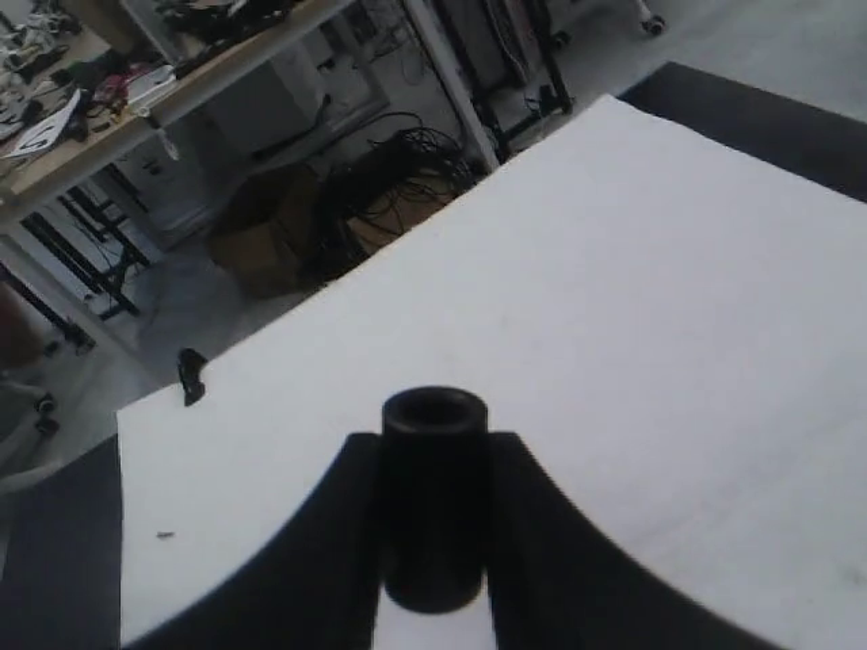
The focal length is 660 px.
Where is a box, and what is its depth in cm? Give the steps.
Position in the image: (260, 240)
Endpoints: (242, 288), (293, 165)
Size in the image = sqrt((293 - 242)**2 + (288 - 165)**2) = 133 px
Real size ~ 40.9 cm
Distance = focal length * real size / size in the image = 660 * 40.9 / 133 = 203.0 cm
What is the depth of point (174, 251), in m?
2.607
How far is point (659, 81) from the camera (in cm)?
66.8
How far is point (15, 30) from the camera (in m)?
2.490
